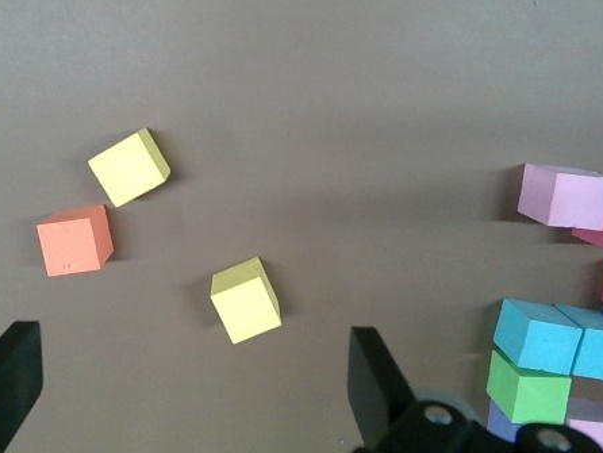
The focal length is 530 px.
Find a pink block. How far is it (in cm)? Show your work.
Pixel: (559, 196)
Edges: (560, 226), (570, 167)
Size in the image = sqrt((570 - 560)**2 + (226 - 167)**2) = 60 px
Actual size ~ 6.4 cm
Depth = focal length * actual size / size in the image = 530 * 6.4 / 60 = 56.5 cm
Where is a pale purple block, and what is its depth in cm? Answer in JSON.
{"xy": [586, 417], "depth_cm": 61.6}
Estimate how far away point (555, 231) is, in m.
0.63
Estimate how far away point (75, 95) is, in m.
0.60
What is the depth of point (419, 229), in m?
0.63
